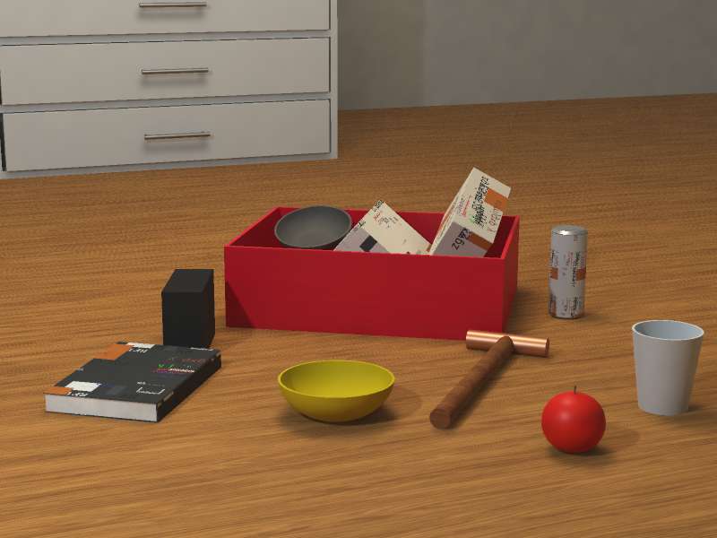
What's nearer the camera in this picture, the bowl seen at (314, 228) or the cup seen at (665, 364)? Answer: The cup
What's nearer the camera in this picture, the spot at (106, 385) or the can seen at (567, 272)? Answer: The spot at (106, 385)
What's nearer the camera in this picture, the spot at (206, 277) or the spot at (556, 436)? Answer: The spot at (556, 436)
What's nearer the camera in this picture, the spot at (396, 238) or the spot at (491, 456)? Answer: The spot at (491, 456)
What's nearer the camera in this picture, the spot at (651, 376) or the spot at (551, 63)? Answer: The spot at (651, 376)
